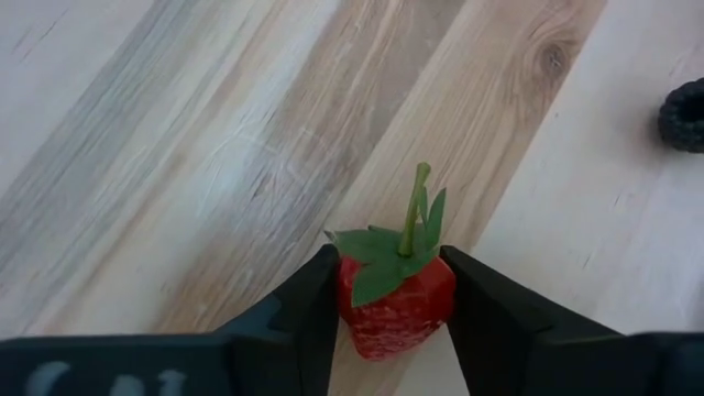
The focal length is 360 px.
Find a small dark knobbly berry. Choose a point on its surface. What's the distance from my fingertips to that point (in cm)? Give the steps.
Where the fingertips would meet: at (388, 264), depth ≈ 11.0 cm
Small dark knobbly berry: at (684, 113), depth ≈ 11.2 cm
Forward = object depth - fingertip depth = 11.2 - 11.0 = 0.2 cm
Right of the fingertips ≈ 9.5 cm
Down from the fingertips ≈ -4.7 cm
Distance = sqrt(forward^2 + right^2 + down^2) = sqrt(0.2^2 + 9.5^2 + (-4.7)^2) = 10.6 cm
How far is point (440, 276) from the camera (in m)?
0.09
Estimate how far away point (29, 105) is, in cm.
10.6
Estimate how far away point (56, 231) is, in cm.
10.4
